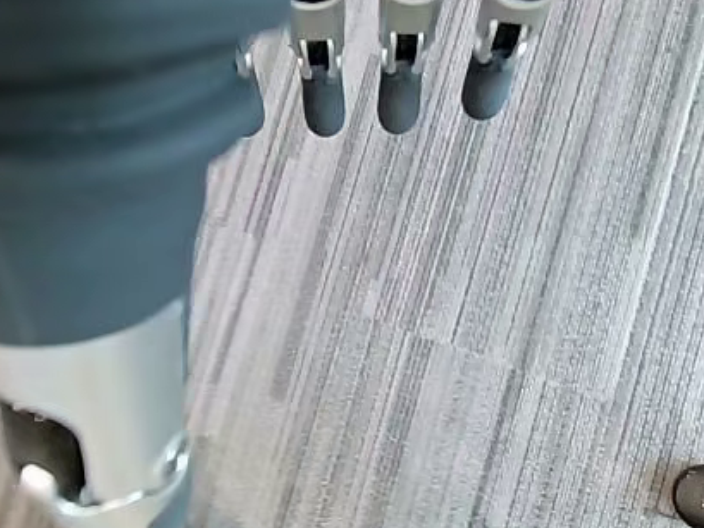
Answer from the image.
farther one between pixel (319, 124) and pixel (677, 9):
pixel (677, 9)
farther one between pixel (321, 291) and pixel (493, 415):
pixel (321, 291)
depth to pixel (233, 365):
757 mm
pixel (443, 205) camera depth:
676 mm
sensor-to-pixel (293, 291) distance:
738 mm
pixel (293, 291) / pixel (233, 365) distance:
139 mm
